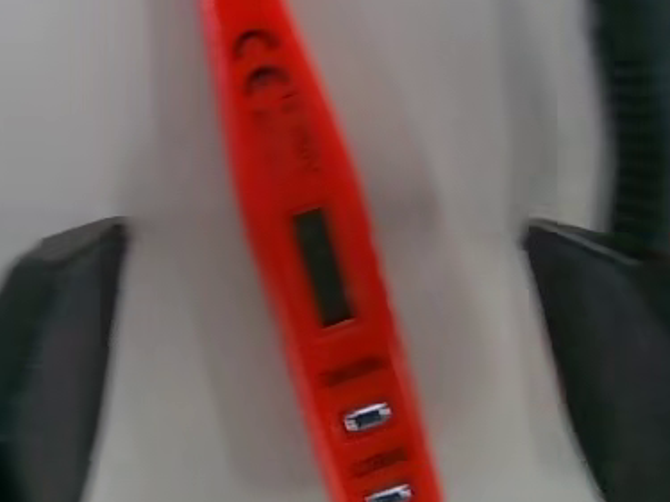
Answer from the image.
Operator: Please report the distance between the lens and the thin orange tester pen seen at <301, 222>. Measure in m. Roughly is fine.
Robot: 0.09 m
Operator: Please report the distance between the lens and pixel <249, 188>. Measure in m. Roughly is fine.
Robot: 0.09 m
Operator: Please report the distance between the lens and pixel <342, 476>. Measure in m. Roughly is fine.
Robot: 0.10 m
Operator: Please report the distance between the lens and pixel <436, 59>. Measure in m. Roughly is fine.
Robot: 0.10 m
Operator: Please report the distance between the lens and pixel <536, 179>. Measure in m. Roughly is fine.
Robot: 0.11 m
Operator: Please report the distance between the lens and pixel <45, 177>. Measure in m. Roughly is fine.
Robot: 0.09 m
